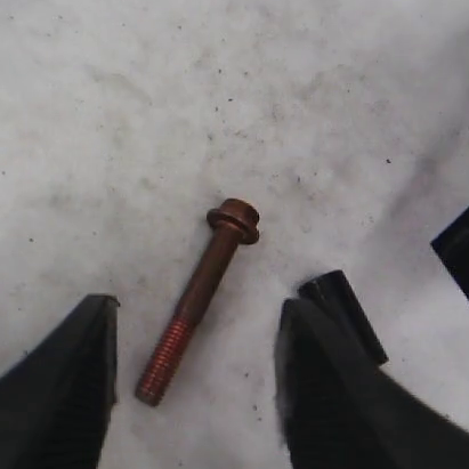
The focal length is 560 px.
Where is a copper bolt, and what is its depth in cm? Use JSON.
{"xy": [233, 223], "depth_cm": 20.2}
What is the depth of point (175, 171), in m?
0.219
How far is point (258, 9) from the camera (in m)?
0.268
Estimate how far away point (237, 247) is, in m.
0.212
